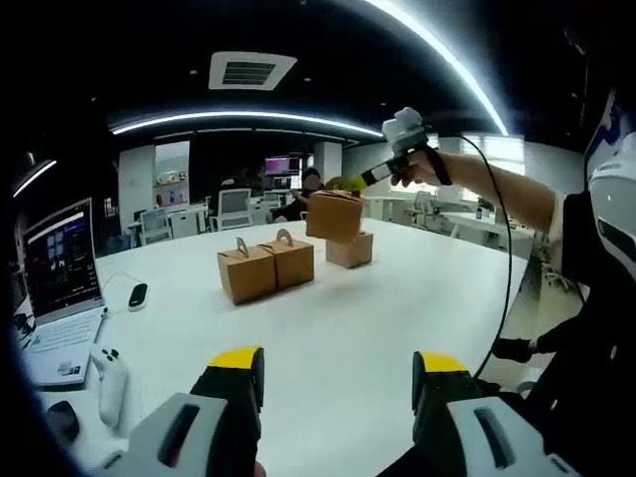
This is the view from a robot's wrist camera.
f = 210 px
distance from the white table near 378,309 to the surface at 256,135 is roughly 5.74 m
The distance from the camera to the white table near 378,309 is 0.36 m.
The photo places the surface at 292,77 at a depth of 2.40 m.
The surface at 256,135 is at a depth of 5.01 m.
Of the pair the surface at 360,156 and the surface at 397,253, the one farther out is the surface at 360,156.
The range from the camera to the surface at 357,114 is 3.99 m.
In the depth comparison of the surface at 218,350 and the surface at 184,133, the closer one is the surface at 218,350.
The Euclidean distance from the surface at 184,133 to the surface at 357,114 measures 4.02 m.
